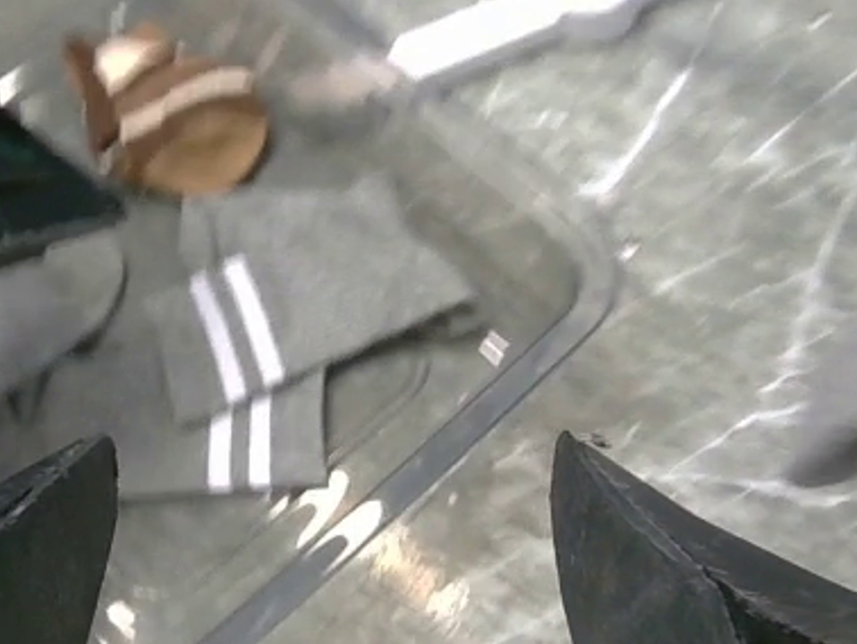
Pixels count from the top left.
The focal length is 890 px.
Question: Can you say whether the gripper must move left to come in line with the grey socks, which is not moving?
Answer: yes

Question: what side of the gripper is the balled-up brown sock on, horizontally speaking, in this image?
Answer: left

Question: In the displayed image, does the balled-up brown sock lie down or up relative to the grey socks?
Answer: up

